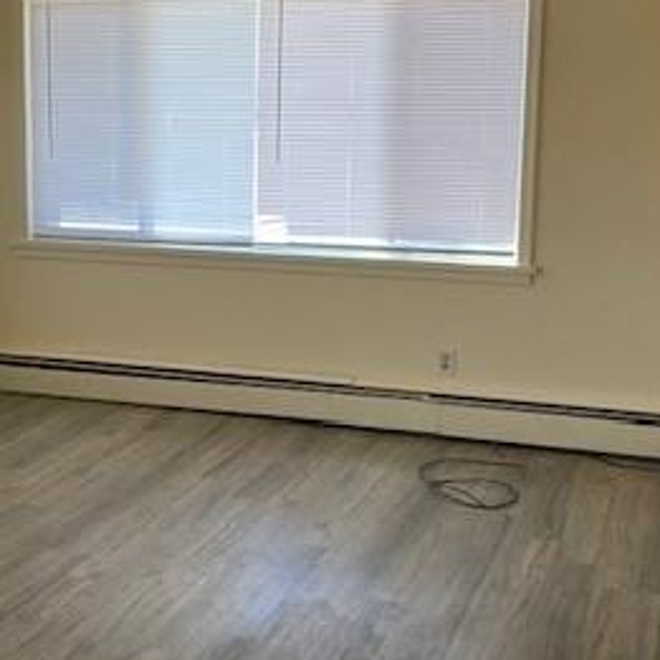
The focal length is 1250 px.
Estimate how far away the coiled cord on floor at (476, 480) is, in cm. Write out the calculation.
Edge pixels: (419, 477), (520, 487)
Actual span ≈ 39.5 cm
Span in the image = √((520 - 419)² + (487 - 477)²) = 101 px
Depth = focal length × actual span / span in the image = 1250 × 39.5 / 101 = 488.9 cm
